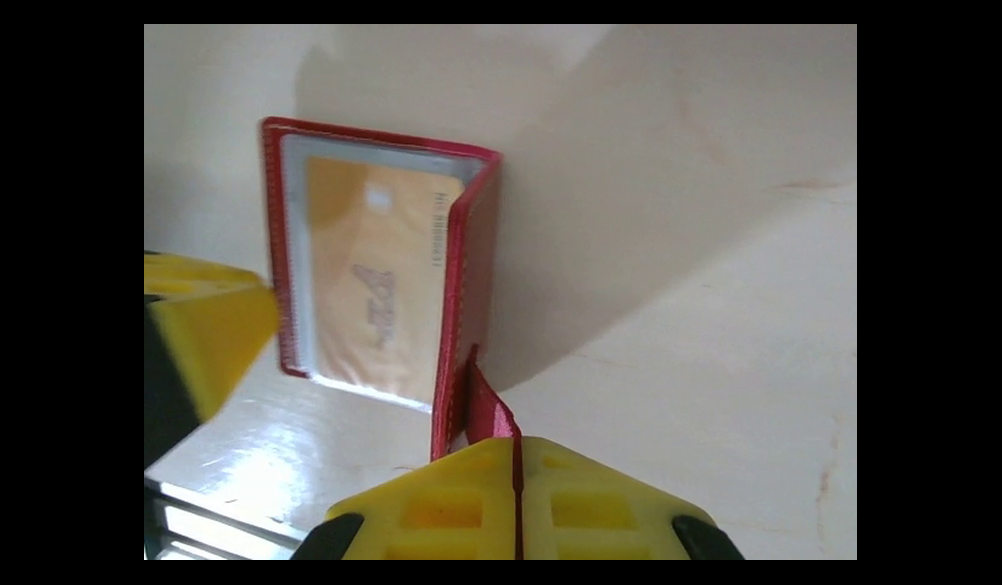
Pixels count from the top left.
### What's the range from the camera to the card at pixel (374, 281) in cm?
18.4

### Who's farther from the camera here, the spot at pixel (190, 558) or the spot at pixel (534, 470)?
spot at pixel (190, 558)

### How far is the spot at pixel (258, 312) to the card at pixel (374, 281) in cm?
4.8

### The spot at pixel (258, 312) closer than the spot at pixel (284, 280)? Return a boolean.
True

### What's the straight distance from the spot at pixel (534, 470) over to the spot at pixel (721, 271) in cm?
10.3

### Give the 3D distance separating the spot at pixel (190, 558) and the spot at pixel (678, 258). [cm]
33.0

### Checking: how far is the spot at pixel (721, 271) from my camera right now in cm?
14.9

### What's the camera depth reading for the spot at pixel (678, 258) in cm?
15.1

